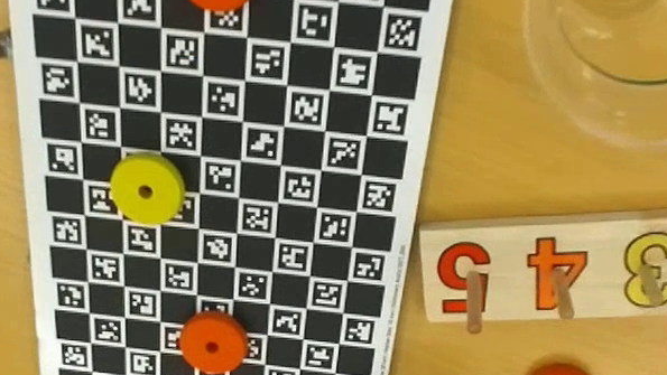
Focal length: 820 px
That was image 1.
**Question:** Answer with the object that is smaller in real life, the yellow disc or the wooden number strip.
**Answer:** yellow disc

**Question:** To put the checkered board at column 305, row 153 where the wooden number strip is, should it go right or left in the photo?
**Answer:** right

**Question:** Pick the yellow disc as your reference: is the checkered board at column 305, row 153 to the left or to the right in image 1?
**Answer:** right

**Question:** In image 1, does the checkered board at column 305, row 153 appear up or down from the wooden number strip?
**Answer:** up

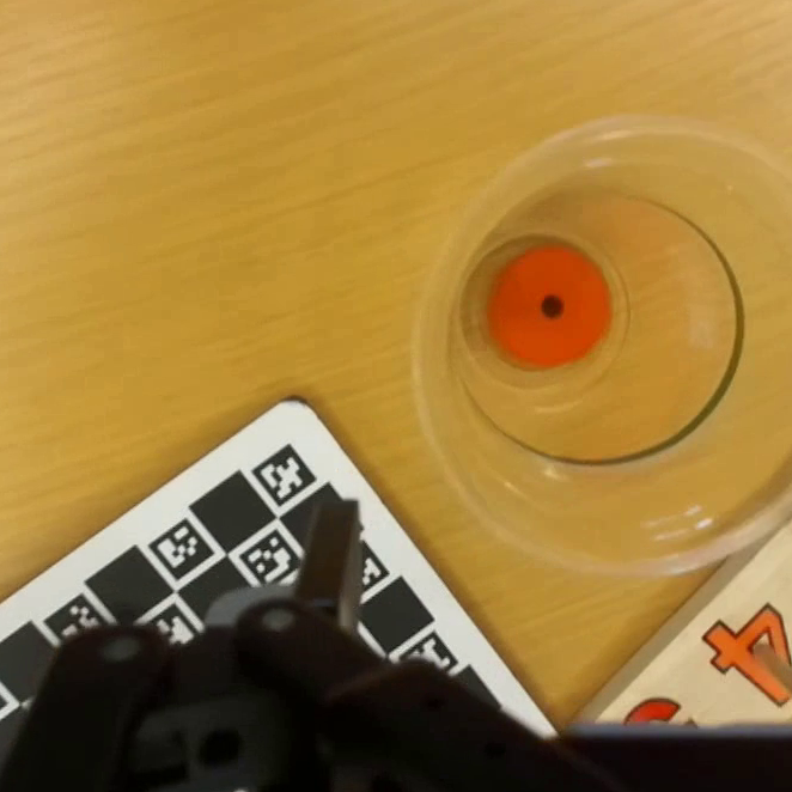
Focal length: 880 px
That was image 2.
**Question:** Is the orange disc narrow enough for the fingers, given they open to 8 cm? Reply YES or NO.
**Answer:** YES.

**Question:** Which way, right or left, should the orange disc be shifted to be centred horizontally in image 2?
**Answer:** left

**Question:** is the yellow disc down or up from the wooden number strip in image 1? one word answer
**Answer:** up

